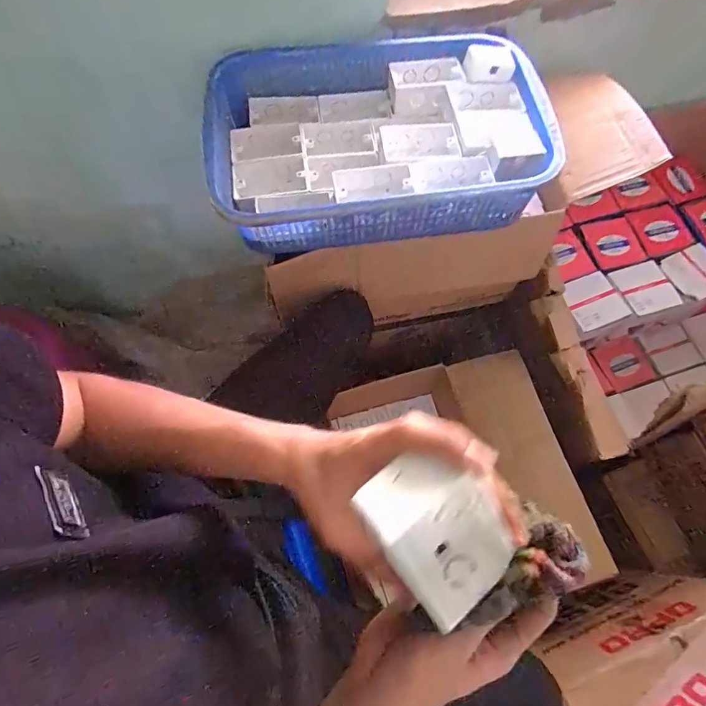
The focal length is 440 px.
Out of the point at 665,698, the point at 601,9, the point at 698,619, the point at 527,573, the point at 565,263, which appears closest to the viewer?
the point at 527,573

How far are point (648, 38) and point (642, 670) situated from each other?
1043 millimetres

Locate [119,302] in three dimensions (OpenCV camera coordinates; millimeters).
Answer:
(-570, -122, 1063)

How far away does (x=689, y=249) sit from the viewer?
100.5cm

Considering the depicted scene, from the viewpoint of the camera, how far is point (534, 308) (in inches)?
34.18

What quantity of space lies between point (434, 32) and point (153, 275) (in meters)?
0.757

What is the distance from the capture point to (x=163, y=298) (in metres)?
1.087

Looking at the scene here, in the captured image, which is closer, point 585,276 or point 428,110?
point 428,110

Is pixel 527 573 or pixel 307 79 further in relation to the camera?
pixel 307 79

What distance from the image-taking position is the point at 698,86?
3.008 feet

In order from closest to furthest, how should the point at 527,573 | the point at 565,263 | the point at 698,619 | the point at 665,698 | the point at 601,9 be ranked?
1. the point at 527,573
2. the point at 665,698
3. the point at 698,619
4. the point at 601,9
5. the point at 565,263

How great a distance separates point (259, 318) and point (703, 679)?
1045 millimetres

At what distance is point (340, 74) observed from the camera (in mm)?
691

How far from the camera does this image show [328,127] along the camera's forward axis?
2.262 ft

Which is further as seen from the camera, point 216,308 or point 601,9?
point 216,308

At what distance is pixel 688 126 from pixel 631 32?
0.329 meters

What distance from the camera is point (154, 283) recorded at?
105.2 cm

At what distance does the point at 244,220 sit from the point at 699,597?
906 mm

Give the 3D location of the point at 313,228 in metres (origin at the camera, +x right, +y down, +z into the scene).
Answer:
(-0.054, -0.165, 0.584)

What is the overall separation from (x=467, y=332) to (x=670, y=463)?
1.487 ft

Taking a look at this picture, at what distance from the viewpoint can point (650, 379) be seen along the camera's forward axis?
106.8 cm

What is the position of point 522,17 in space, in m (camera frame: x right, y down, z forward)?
(0.267, -0.530, 0.705)

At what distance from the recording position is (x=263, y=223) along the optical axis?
21.31 inches
